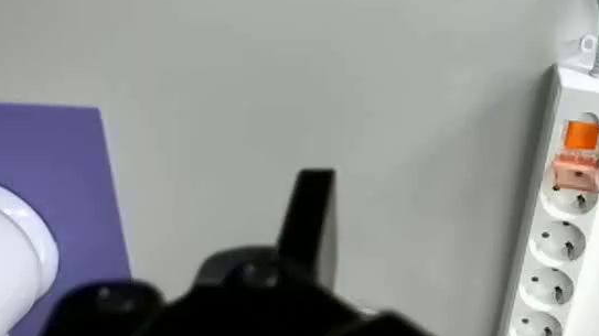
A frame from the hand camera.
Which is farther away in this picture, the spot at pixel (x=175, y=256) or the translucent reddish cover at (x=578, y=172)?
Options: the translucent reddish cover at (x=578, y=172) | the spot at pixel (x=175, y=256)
the spot at pixel (x=175, y=256)
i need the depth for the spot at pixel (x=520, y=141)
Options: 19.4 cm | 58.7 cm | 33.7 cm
58.7 cm
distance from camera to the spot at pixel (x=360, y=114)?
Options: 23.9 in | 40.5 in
23.9 in
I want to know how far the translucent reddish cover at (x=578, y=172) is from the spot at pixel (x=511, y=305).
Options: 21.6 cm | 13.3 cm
13.3 cm
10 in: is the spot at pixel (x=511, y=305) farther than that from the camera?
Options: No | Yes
Yes
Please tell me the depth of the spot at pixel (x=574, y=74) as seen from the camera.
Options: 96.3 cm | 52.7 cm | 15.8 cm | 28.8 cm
52.7 cm
